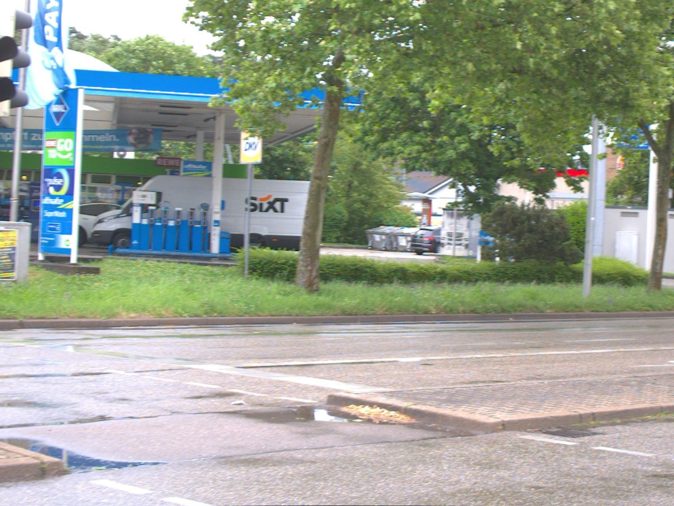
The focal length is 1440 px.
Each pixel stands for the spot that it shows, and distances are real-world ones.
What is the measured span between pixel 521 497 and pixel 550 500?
0.75 feet

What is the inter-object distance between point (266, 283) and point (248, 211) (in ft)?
59.0

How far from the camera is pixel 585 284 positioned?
35663 mm

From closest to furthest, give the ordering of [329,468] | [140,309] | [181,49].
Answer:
[329,468], [140,309], [181,49]

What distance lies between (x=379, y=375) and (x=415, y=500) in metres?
7.53

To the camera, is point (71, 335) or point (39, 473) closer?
point (39, 473)

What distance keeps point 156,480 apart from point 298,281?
20016 mm

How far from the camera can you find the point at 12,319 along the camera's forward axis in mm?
22523

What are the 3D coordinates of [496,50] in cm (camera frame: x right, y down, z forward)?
(290, -365, 2625)

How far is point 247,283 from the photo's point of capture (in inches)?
1096

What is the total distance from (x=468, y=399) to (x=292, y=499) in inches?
191

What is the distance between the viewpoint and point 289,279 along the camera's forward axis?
29940 millimetres

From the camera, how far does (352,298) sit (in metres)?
27.8

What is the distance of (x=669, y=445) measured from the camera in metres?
11.2

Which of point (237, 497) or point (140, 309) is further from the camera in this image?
point (140, 309)

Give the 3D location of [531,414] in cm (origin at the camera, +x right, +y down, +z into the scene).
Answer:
(163, 134, 1212)

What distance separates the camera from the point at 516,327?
26.0m

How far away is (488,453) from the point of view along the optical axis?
34.1 feet

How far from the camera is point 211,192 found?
1804 inches

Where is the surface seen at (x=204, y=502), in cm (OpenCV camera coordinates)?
(-75, 140, 818)

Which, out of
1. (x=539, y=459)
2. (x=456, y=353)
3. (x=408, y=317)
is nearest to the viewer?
(x=539, y=459)

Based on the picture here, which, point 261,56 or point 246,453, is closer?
point 246,453

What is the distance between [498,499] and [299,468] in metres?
1.44
